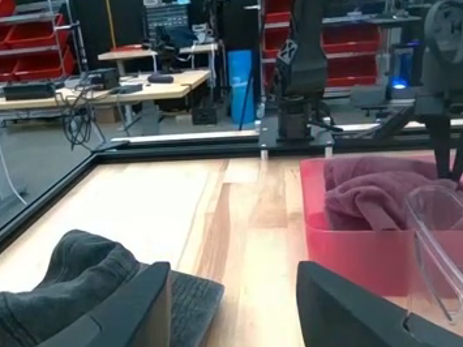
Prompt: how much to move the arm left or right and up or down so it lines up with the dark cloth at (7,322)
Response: Left by 14.1 centimetres, down by 11.5 centimetres

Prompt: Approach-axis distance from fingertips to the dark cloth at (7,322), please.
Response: 14.6 centimetres

